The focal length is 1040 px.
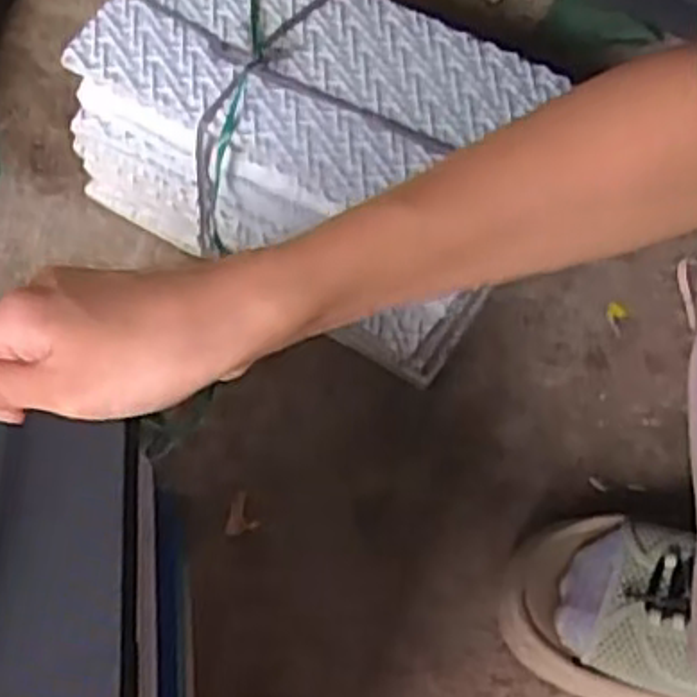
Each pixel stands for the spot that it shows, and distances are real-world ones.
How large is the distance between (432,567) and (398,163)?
0.24 m

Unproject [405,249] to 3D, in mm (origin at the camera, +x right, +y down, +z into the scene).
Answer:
(19, -33, 348)

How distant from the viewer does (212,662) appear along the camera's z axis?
583 mm

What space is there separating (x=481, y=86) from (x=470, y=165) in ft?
1.00

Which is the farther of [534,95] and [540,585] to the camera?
[534,95]

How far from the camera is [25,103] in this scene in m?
0.77

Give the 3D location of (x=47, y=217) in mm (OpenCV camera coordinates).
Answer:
(-212, -92, 731)

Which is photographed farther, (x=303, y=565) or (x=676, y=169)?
(x=303, y=565)

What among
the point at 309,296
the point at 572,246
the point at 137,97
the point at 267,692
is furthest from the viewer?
the point at 137,97

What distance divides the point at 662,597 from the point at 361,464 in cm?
19.3

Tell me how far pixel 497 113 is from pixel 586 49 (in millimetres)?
249

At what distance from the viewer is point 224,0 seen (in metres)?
0.67

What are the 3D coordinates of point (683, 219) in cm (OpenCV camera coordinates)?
(12.3, -4.7, 38.7)

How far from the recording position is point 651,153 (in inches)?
14.31

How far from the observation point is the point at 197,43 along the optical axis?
0.65 metres

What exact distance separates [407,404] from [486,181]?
31.3 centimetres

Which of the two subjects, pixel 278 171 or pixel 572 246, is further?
pixel 278 171

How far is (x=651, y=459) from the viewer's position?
668 millimetres

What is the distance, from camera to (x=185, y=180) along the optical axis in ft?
2.22

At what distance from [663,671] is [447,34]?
405mm

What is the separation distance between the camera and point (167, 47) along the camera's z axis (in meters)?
0.65

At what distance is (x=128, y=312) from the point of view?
340 millimetres

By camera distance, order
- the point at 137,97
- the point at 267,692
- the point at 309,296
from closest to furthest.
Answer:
the point at 309,296 < the point at 267,692 < the point at 137,97
